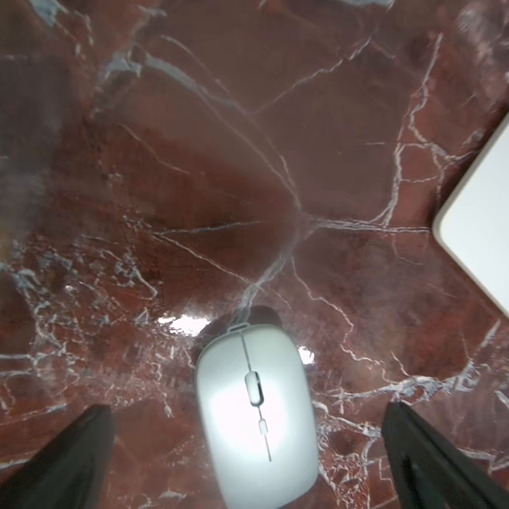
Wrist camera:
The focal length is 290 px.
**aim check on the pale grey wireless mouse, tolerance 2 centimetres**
no

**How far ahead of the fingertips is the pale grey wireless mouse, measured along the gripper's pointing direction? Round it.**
3 centimetres

